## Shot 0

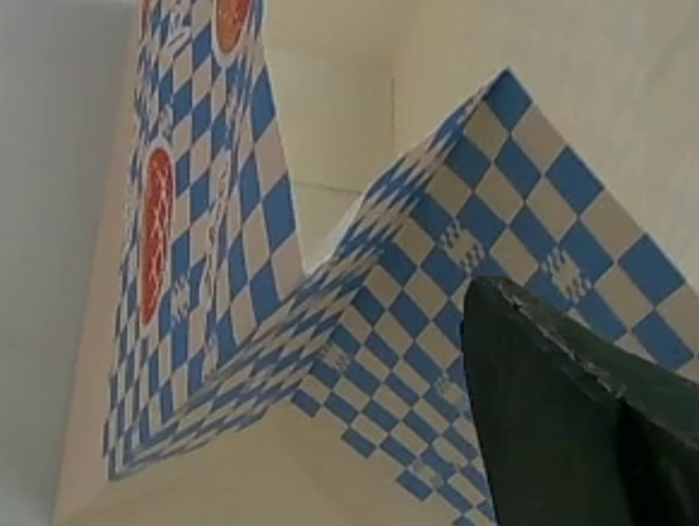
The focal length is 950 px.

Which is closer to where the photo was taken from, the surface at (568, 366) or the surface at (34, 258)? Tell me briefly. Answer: The surface at (568, 366), I think.
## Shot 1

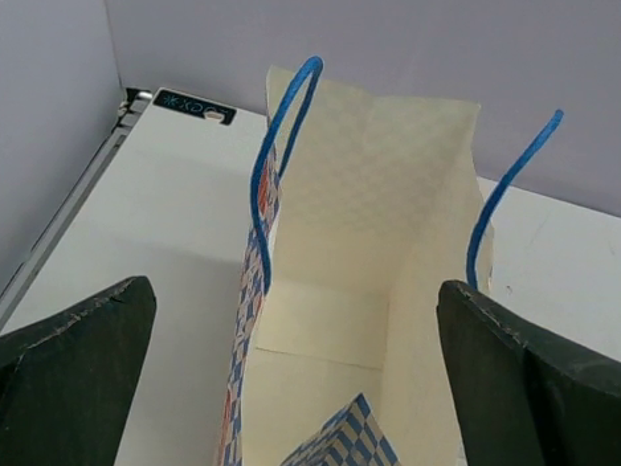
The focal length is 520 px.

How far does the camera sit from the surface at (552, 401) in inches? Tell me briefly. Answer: Estimated at 3.1 inches.
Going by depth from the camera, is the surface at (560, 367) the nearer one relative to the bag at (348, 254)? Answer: yes
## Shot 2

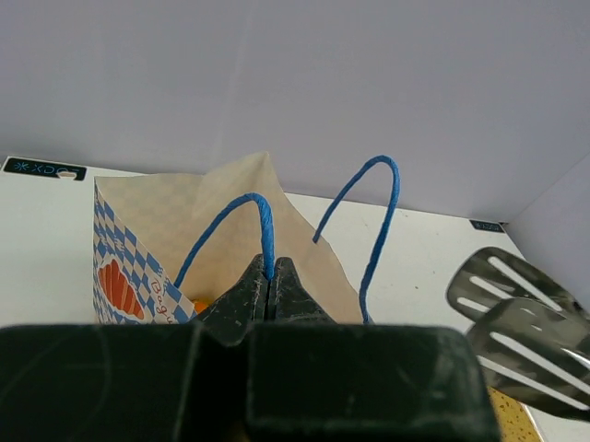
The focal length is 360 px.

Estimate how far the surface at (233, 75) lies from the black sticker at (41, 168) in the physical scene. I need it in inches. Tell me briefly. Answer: About 13.7 inches apart.
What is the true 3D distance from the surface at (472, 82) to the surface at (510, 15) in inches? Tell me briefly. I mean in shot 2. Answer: approx 4.3 inches
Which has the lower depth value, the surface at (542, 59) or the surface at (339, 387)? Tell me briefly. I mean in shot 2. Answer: The surface at (339, 387), I think.
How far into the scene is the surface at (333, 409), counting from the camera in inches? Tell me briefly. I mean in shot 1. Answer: Maybe 19.8 inches.
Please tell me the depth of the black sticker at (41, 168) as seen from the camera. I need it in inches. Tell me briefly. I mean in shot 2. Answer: I'd estimate 23.0 inches.
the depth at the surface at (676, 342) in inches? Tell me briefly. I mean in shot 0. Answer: Close to 7.8 inches.
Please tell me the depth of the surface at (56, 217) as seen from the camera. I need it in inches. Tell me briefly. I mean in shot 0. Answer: 17.6 inches or so.
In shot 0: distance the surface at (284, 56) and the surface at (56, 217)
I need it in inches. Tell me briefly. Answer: 6.4 inches or so.
